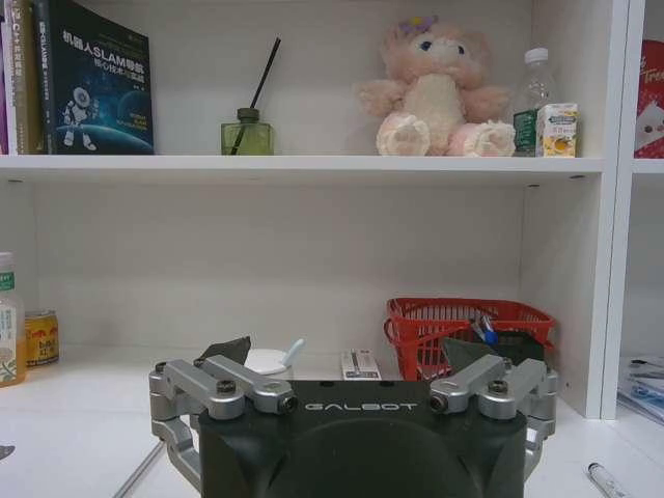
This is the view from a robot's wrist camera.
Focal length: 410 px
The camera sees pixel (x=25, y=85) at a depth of 582 mm.
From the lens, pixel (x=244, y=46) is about 742 mm away.
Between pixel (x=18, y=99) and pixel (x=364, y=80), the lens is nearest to pixel (x=18, y=99).
